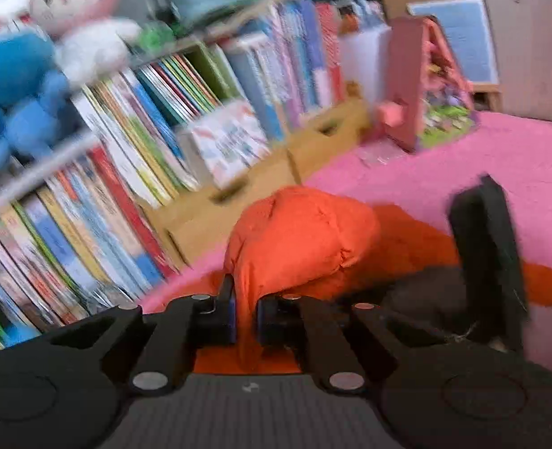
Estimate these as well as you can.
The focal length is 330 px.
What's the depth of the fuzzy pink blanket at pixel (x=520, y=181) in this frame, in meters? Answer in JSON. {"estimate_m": 0.388}
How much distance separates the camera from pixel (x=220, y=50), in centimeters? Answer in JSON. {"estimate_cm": 48.0}
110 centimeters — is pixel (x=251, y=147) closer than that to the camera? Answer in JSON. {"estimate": true}
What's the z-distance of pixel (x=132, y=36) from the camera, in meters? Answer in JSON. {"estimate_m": 0.413}
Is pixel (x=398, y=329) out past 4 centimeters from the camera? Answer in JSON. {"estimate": true}
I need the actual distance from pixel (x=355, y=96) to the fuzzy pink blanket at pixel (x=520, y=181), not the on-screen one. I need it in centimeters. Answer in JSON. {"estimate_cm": 38.0}
